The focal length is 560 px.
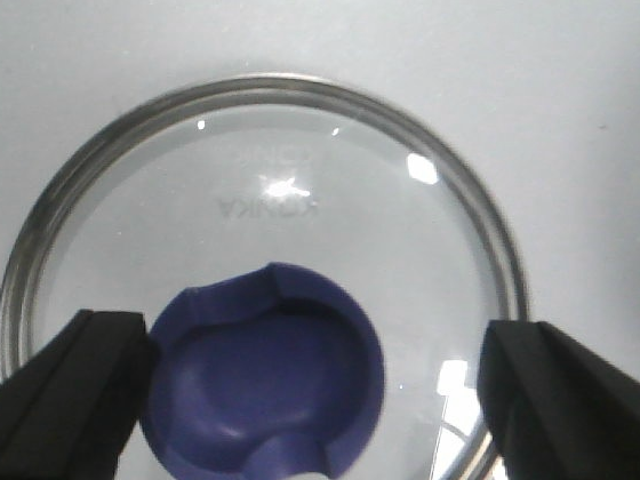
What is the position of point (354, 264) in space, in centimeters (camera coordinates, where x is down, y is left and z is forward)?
(0.8, -1.2, 19.0)

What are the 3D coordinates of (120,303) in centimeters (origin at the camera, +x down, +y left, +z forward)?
(2.1, 6.7, 18.8)

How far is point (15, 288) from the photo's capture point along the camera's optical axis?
0.182m

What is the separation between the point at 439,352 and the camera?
194 mm

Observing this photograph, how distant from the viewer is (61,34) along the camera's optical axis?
18.1 cm

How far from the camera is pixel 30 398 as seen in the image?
8.0 centimetres

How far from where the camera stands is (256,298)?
0.447ft

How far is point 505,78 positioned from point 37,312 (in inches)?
6.88

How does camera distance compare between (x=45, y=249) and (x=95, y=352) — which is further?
(x=45, y=249)

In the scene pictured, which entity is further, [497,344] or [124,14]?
[124,14]

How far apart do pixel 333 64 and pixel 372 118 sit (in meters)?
0.022

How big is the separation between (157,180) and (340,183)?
0.061 meters

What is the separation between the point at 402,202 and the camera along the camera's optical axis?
0.190m

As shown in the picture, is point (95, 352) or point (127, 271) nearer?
point (95, 352)

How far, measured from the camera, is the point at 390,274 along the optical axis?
0.191m

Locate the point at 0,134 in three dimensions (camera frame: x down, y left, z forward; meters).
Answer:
(-0.035, 0.105, 0.183)

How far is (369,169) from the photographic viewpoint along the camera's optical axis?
0.189 meters

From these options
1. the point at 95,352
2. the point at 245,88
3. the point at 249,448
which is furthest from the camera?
the point at 245,88

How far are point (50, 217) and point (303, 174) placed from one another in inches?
3.30

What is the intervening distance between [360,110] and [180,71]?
61 mm

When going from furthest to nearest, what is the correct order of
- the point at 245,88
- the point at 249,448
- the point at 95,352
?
the point at 245,88 → the point at 249,448 → the point at 95,352

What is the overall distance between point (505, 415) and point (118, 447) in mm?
63

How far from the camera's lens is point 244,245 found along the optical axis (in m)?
0.189
